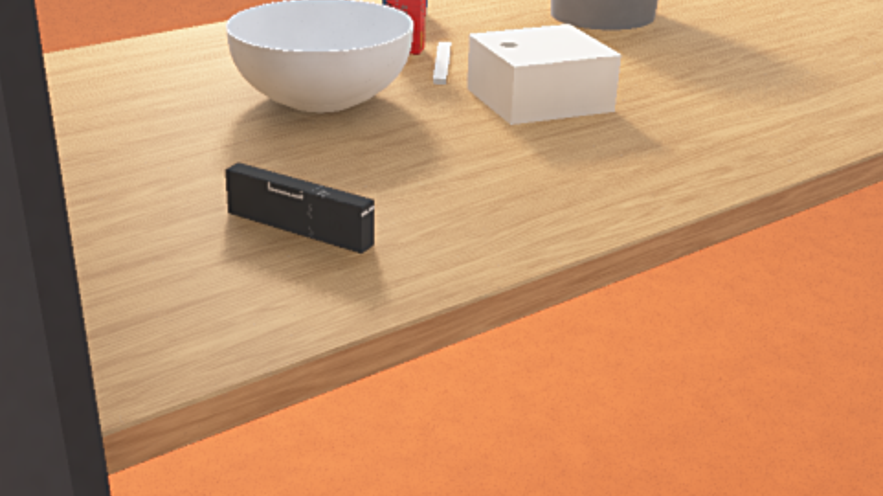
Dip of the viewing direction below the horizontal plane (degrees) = 27
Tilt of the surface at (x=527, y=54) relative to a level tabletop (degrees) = 0
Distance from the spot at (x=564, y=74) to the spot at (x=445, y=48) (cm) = 21.4
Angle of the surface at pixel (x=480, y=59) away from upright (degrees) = 0
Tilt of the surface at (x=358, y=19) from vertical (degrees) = 8
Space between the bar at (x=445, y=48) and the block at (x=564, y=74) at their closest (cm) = 2.3
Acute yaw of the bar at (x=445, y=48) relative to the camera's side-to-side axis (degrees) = 88
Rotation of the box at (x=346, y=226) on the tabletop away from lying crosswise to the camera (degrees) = 30
